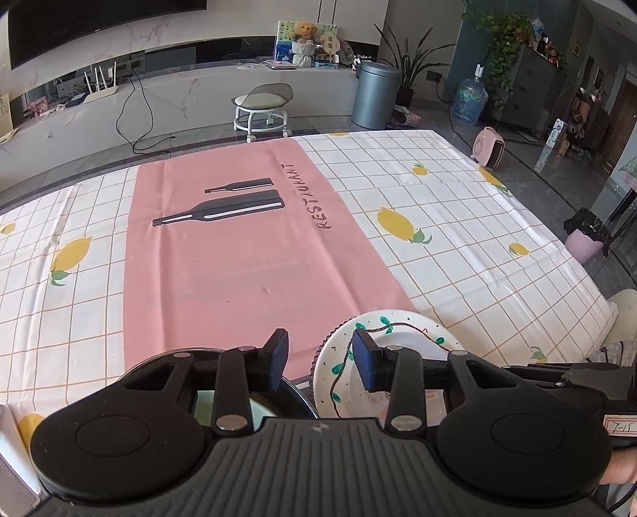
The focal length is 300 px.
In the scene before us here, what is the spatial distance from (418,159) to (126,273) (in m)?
0.542

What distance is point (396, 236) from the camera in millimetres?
381

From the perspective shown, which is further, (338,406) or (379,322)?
(379,322)

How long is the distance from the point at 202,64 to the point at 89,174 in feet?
2.943

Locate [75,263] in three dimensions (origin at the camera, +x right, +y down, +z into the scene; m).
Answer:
(-0.307, -0.003, 0.280)

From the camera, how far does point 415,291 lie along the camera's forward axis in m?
0.321

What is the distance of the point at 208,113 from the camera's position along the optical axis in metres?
1.378

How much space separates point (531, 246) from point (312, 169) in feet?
1.309

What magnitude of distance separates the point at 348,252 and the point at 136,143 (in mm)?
1540

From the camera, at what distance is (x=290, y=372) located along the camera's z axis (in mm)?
243

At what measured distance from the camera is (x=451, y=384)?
8.2 centimetres

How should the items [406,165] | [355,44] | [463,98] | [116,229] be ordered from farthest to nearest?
1. [463,98]
2. [355,44]
3. [406,165]
4. [116,229]

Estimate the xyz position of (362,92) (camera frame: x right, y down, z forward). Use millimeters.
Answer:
(247, -1015, 1523)

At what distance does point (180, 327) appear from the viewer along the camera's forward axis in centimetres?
25.5

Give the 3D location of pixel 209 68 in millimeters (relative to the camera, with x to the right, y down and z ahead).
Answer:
(-639, -1141, 1352)

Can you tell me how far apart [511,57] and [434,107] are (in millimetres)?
976

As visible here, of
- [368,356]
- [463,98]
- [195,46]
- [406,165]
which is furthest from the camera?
[463,98]

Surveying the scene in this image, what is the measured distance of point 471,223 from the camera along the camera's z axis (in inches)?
16.83

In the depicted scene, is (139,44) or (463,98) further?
(463,98)

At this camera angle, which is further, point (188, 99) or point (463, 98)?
point (463, 98)

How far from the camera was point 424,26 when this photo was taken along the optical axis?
62.60 inches

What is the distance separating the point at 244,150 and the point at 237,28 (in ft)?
4.753

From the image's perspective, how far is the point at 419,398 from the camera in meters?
0.069
